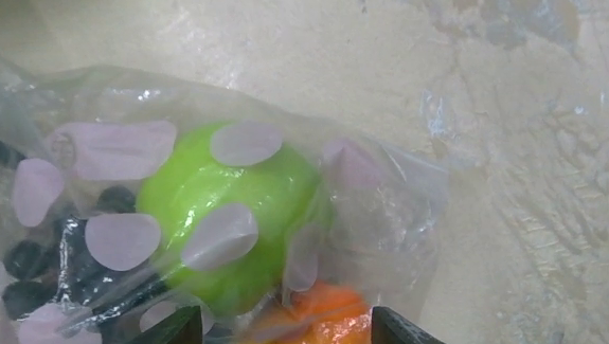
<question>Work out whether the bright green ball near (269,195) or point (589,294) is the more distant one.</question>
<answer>Point (589,294)</answer>
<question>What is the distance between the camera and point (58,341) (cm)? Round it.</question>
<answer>~14 cm</answer>
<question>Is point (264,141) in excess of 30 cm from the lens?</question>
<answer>No</answer>
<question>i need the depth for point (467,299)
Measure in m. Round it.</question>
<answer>~0.23 m</answer>
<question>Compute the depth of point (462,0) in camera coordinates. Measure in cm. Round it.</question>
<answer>~24 cm</answer>
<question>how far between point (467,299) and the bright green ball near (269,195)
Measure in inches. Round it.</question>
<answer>~5 in</answer>
